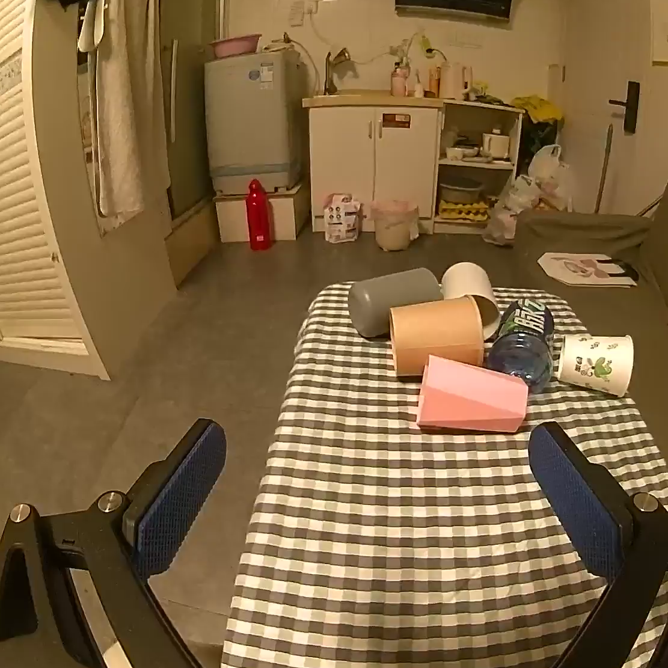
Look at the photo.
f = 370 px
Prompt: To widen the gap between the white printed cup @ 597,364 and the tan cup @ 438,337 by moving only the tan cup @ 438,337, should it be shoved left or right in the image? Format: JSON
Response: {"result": "left"}

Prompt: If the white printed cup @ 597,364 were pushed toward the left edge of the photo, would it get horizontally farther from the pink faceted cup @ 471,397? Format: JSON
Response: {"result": "no"}

